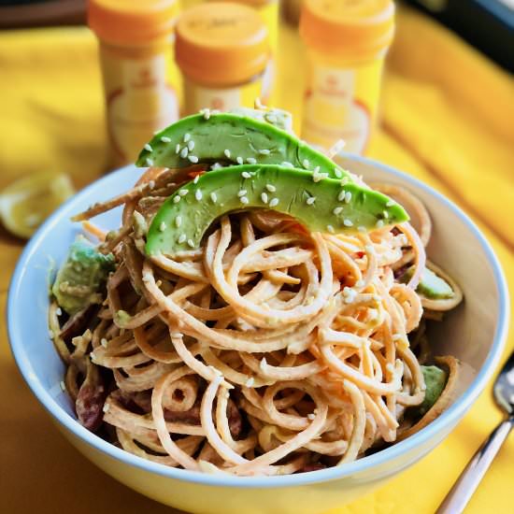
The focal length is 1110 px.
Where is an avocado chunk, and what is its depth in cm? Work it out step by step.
Position in the image: (265, 194)
Endpoints: (155, 215), (400, 206)
Size in pixels = √((400 − 155)² + (215 − 206)²) = 245 px
True size ≈ 8.0 cm
Distance = focal length × true size / size in pixels = 1110 × 8.0 / 245 = 36.2 cm
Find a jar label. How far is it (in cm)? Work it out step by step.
Position in the image: (341, 106)
Endpoints: (322, 147), (360, 66)
Size in pixels = √((360 − 322)² + (147 − 66)²) = 89 px
True size ≈ 4.3 cm
Distance = focal length × true size / size in pixels = 1110 × 4.3 / 89 = 53.6 cm
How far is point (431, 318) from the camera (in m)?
0.42
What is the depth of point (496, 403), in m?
0.44
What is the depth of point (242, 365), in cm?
37.0
